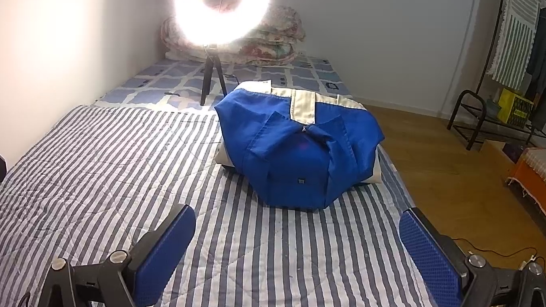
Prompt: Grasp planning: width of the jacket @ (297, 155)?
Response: 11.4 in

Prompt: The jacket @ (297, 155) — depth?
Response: 16.3 in

